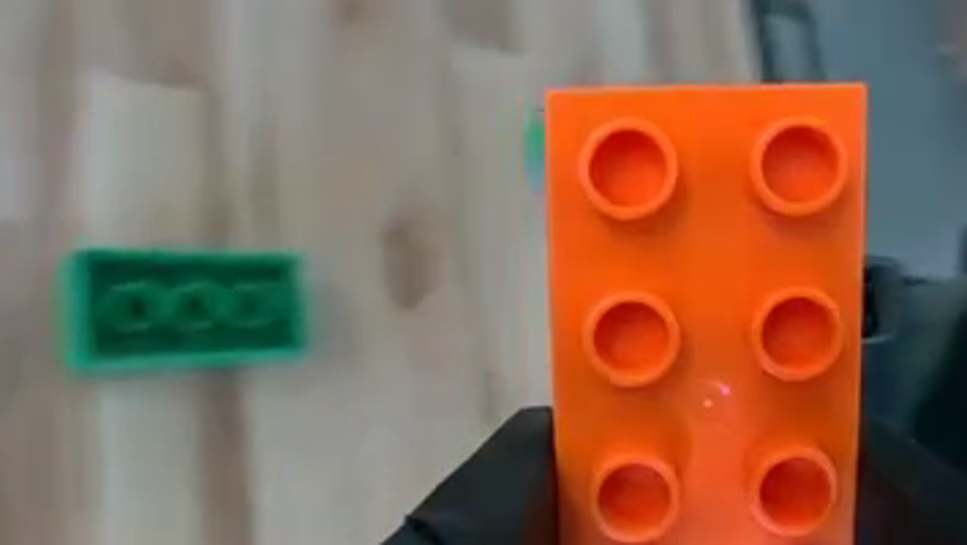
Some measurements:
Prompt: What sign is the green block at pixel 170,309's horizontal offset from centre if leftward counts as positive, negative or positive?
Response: positive

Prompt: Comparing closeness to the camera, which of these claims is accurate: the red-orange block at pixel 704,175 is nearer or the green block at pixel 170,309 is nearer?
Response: the red-orange block is nearer

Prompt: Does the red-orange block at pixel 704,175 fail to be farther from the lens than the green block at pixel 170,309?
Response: yes

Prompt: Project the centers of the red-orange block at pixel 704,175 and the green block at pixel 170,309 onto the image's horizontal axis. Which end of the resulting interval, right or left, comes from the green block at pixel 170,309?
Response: left

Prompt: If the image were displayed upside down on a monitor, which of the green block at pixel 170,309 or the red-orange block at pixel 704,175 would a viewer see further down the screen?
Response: the red-orange block

